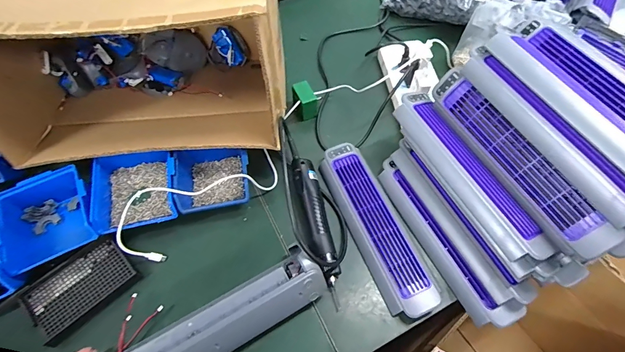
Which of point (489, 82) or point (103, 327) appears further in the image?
point (103, 327)

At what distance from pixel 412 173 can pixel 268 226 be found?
255 millimetres

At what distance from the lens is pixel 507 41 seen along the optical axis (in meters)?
0.452

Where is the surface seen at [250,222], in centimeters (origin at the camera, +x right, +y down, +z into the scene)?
(-10.2, 7.8, 58.4)

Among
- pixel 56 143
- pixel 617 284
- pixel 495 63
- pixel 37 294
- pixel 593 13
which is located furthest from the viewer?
pixel 617 284

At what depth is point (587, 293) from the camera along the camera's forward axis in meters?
0.889

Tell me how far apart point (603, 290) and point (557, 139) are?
27.83 inches

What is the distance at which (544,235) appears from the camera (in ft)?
1.409

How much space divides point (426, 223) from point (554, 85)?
25.7 centimetres

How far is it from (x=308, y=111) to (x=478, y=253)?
1.269 feet

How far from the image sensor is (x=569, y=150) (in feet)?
1.347

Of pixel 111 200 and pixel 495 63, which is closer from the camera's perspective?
pixel 495 63

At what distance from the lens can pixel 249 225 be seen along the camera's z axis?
1.914 feet

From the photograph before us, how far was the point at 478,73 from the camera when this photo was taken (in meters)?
0.480

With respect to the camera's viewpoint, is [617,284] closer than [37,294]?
No

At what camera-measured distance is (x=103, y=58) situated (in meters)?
0.692

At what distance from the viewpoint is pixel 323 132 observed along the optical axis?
0.688 meters

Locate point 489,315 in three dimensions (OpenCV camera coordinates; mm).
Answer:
(247, 195, 473)

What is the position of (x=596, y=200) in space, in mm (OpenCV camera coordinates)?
(324, 28, 381)

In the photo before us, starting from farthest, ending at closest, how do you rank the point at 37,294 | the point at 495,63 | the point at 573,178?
the point at 37,294 → the point at 495,63 → the point at 573,178

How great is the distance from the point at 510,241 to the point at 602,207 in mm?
105

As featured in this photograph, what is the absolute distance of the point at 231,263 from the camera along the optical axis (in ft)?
1.819

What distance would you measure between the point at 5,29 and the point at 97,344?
0.434m
